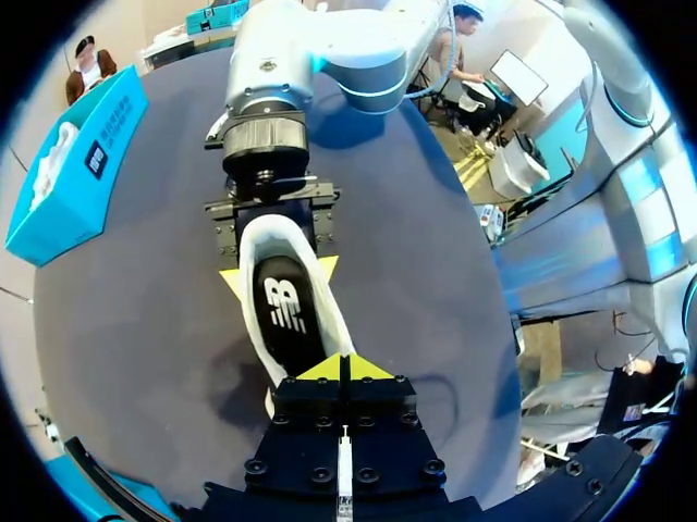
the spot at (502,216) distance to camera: 91.7 cm
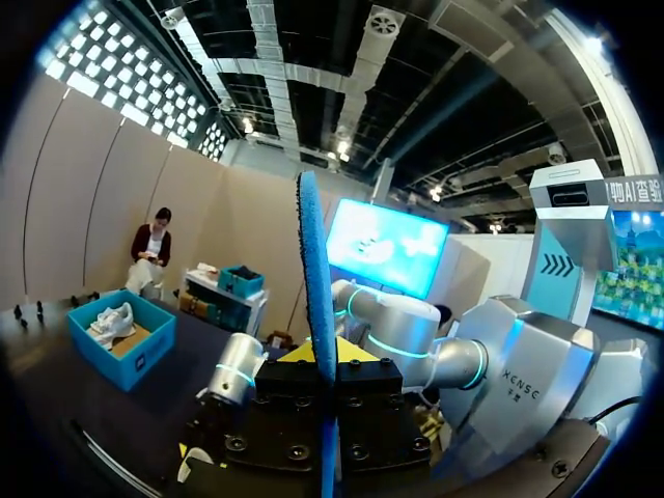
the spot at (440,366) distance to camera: 35.2 cm
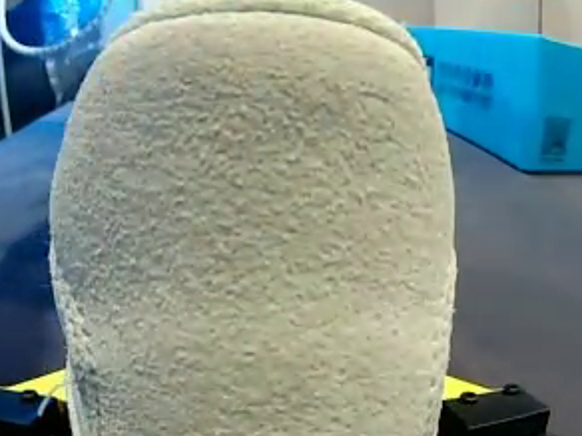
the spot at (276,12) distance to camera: 5.8 cm
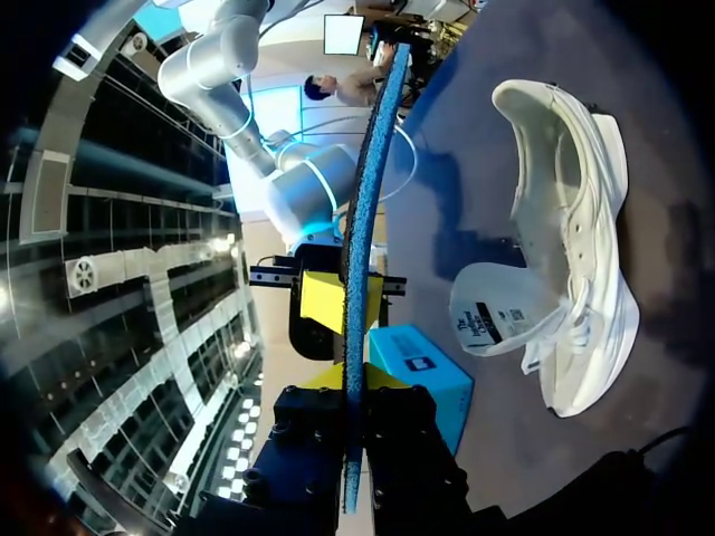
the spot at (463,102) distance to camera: 30.9 cm
